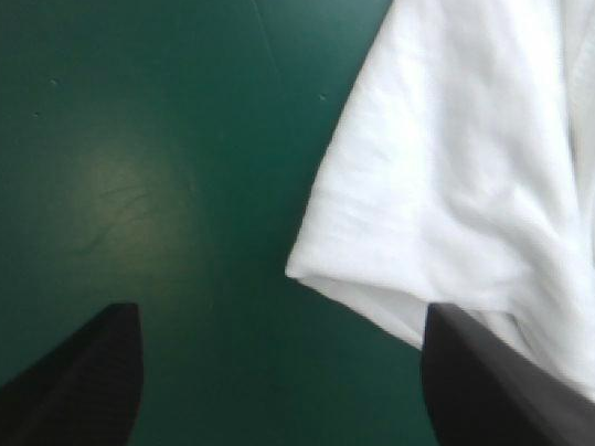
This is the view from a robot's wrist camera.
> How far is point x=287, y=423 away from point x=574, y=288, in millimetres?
I'd say 111 mm.
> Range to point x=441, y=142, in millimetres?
169 mm.
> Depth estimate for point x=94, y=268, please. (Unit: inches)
Estimated at 7.8 in.
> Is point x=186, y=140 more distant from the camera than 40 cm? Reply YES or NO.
NO
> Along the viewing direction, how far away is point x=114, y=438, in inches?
I'd estimate 4.1 in.
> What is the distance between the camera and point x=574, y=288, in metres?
Roughly 0.182 m from the viewpoint.
